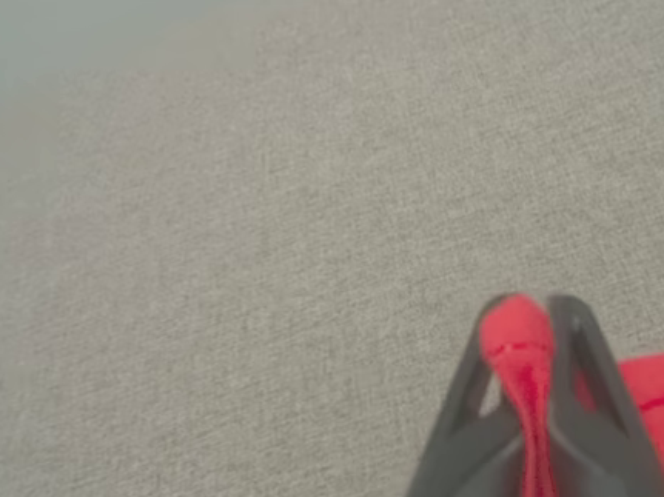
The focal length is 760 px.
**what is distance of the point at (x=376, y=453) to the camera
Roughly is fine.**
About 185 millimetres.

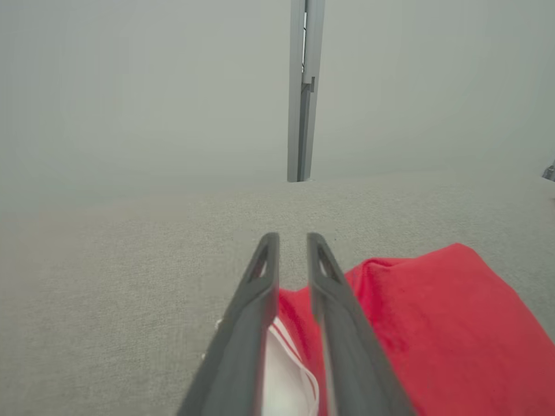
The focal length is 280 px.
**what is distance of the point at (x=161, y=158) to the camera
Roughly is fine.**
About 683 millimetres.

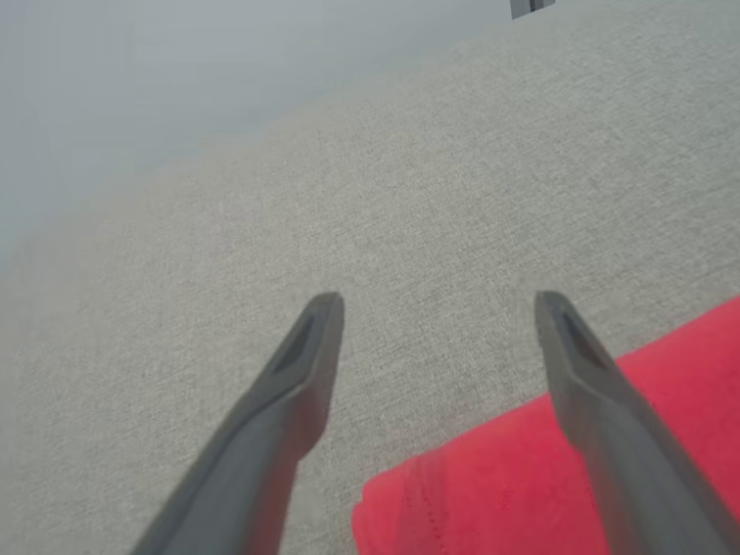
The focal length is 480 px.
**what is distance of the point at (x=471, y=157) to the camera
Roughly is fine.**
About 243 millimetres.

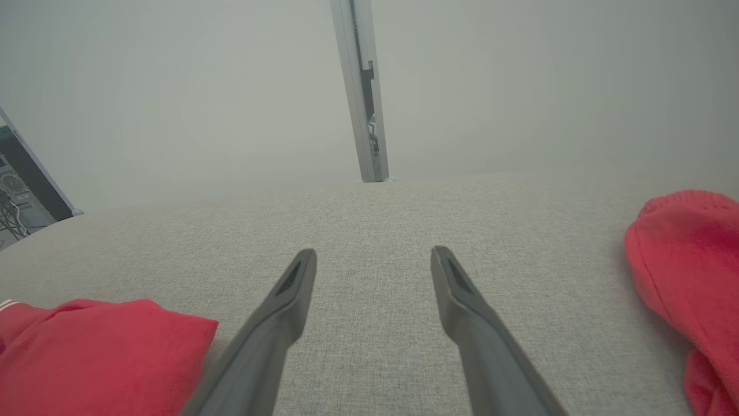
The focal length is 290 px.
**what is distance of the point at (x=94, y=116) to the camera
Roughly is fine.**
About 706 millimetres.

